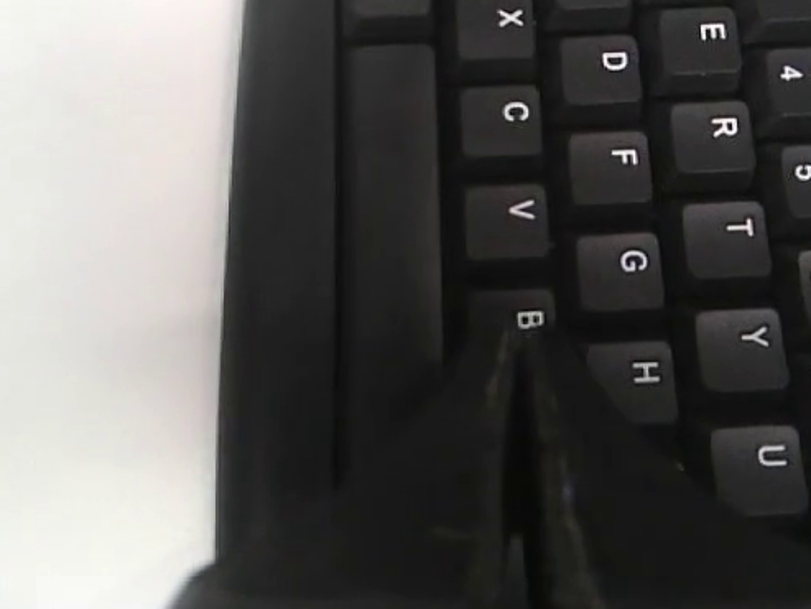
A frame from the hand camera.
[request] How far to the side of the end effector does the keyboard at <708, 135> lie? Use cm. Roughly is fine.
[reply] 4 cm right.
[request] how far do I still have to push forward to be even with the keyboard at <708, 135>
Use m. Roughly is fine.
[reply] ~0.04 m.
